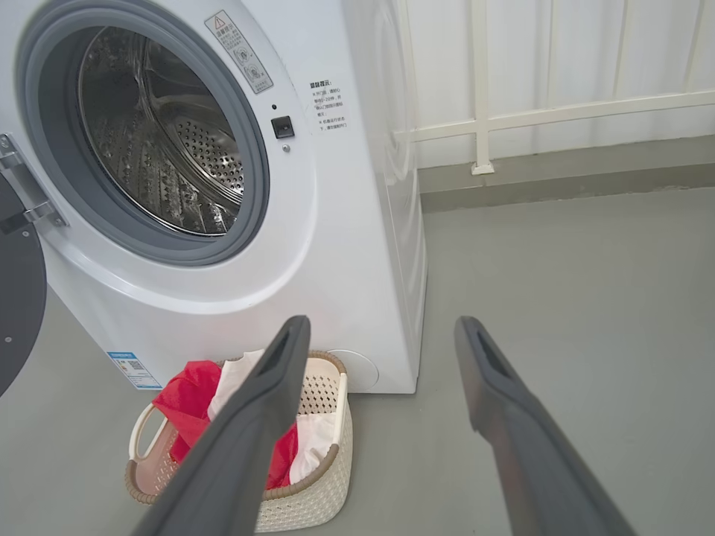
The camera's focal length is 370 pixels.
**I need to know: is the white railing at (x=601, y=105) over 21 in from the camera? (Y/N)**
Y

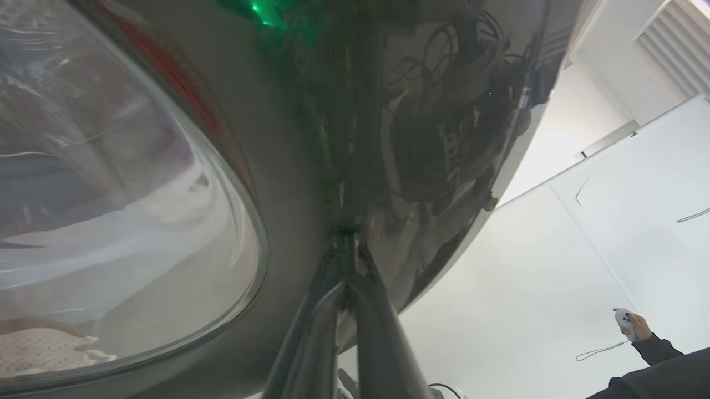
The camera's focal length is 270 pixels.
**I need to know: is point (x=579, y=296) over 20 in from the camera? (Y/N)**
Y

